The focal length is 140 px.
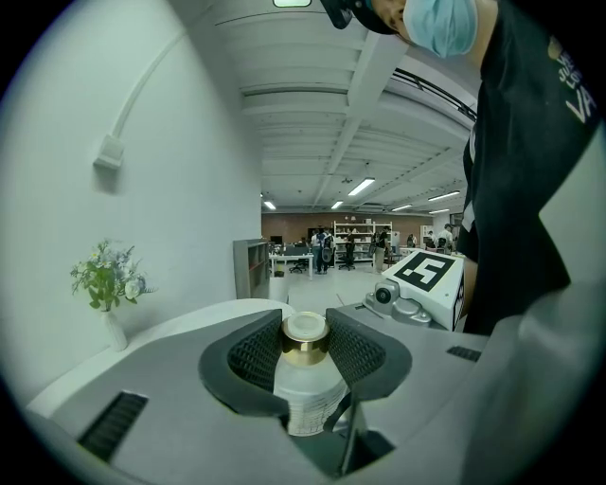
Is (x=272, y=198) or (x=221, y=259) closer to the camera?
(x=221, y=259)

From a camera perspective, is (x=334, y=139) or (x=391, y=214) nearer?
(x=334, y=139)

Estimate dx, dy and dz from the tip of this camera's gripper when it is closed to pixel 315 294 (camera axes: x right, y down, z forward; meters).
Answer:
(0.293, 1.209, 3.220)

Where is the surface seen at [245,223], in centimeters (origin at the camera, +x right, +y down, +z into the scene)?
(-68.8, -22.9, 162.5)

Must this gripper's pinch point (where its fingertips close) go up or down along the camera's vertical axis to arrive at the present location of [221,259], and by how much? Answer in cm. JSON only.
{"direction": "down", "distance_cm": 8.1}

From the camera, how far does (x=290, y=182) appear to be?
12.476 ft

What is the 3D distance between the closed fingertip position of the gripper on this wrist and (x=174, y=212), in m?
0.81

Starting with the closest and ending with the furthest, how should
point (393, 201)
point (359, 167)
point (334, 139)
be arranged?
point (334, 139) → point (359, 167) → point (393, 201)

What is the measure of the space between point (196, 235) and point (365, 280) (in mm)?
4280

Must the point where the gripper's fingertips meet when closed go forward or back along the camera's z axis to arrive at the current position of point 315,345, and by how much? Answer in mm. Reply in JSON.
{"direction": "back", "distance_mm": 19}

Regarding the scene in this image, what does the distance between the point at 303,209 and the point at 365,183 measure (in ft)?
7.64

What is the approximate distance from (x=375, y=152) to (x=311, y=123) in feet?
4.98

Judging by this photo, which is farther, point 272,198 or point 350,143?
point 272,198

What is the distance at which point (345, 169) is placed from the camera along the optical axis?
325.2 cm

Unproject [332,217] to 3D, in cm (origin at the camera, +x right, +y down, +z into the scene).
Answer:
(105.2, -88.8, 498.4)

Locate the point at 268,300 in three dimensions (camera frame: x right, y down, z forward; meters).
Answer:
(-0.190, 0.320, 0.732)

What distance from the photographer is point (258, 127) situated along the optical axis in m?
1.75

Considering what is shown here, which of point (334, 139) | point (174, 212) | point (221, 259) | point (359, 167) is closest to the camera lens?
point (174, 212)

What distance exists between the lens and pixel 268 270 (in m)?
2.18

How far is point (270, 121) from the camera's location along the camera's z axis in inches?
65.24

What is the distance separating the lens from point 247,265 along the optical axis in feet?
4.21

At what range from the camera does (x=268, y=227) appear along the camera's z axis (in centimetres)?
500.0

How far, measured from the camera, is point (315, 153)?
102.55 inches

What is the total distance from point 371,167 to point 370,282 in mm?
3129

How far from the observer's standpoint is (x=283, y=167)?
312.8 cm

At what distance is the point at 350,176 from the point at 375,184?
0.96 meters

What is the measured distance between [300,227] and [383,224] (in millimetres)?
3005
